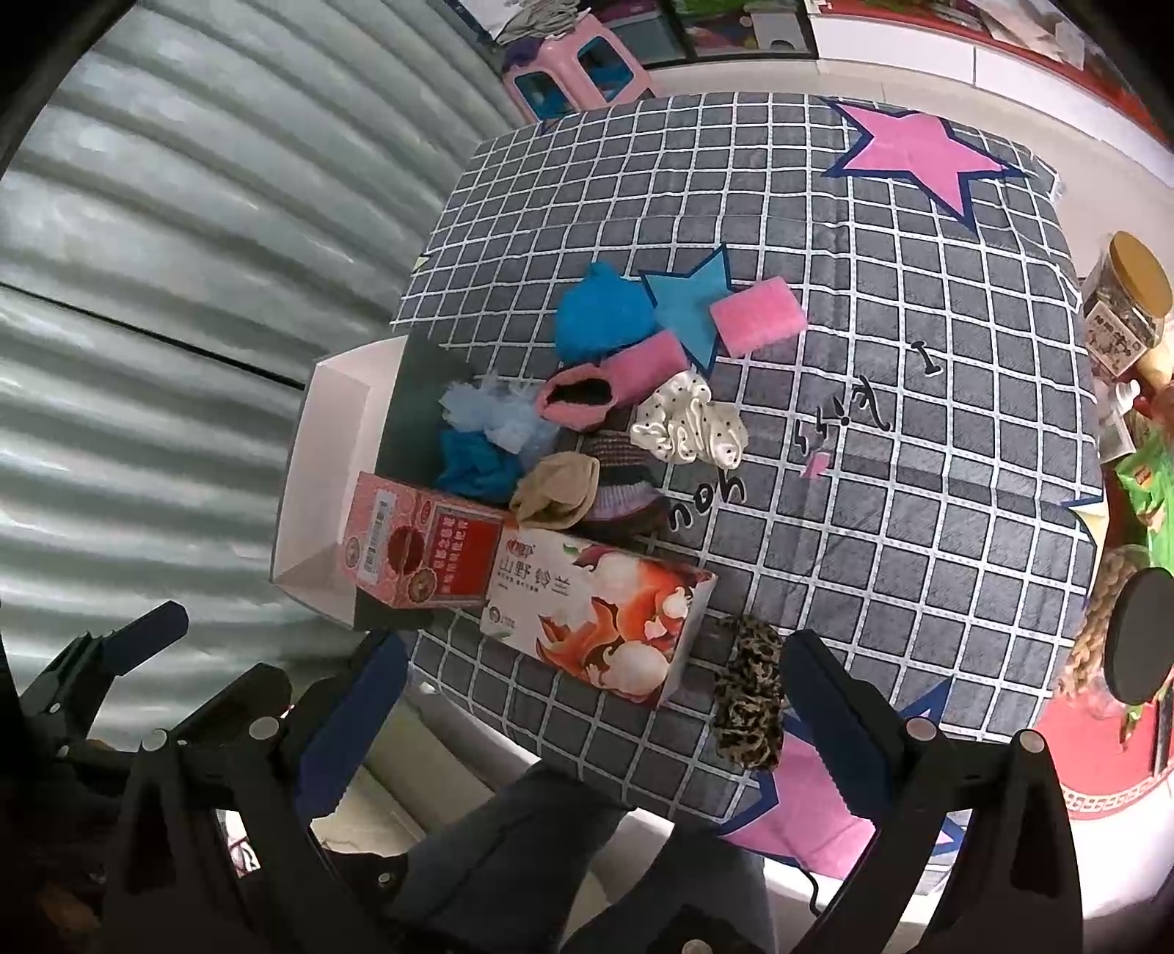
The pink slipper located at 577,398 is at a depth of 338 millimeters.
A gripper closing on the pink slipper located at 577,398 needs an opening of about 51 millimeters.
The camera is separated from the pink foam sponge located at 760,316 by 312 millimeters.
